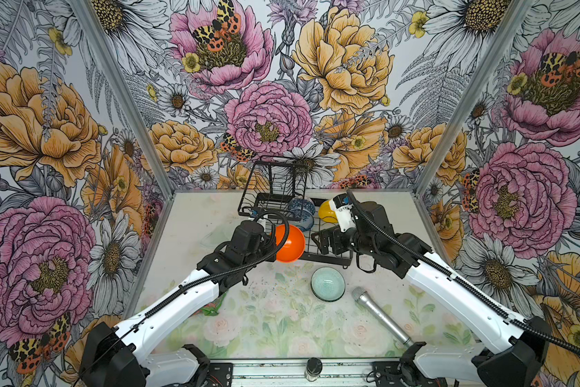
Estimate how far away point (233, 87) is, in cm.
91.8
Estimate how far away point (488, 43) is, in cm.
81.3
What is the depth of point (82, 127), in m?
0.735
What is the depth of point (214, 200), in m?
1.218
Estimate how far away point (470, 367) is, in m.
0.489
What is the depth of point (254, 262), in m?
0.644
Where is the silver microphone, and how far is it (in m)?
(360, 293), 0.880 m
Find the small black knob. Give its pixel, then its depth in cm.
(314, 365), 68.6 cm
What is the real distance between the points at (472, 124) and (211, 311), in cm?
110.1
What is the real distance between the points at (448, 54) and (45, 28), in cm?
111.4
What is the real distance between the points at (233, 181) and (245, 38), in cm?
59.3
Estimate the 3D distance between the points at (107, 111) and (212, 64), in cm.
37.3
